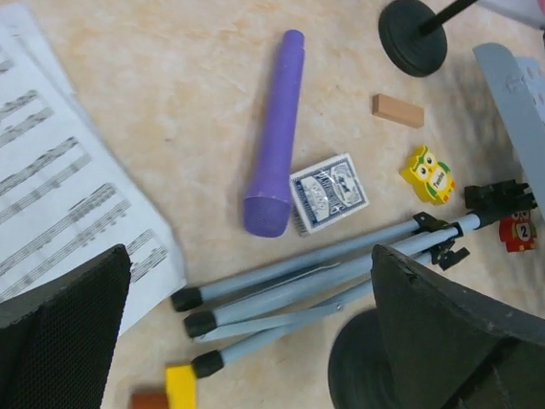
Input: Which is closer to where the photo was taken from, pixel (532, 396) or pixel (1, 260)?
Output: pixel (532, 396)
Input: Pixel (255, 200) from pixel (146, 198), distance? I need it in millimeters.
Output: 100
Input: What's the z-distance of pixel (119, 206) from the camera? I need it in millimeters.
Output: 356
Input: Determine the distance from pixel (1, 260) to pixel (119, 206). I need it in millimeters.
Output: 100
Input: camera to pixel (120, 202) distance pls
I need it in millimeters.
Output: 356
Input: Distance of pixel (57, 123) relative to pixel (532, 396)? I need it in millimeters.
Output: 377
Input: Tell me the distance from the viewpoint to pixel (255, 200). I need it in millimeters.
Output: 389
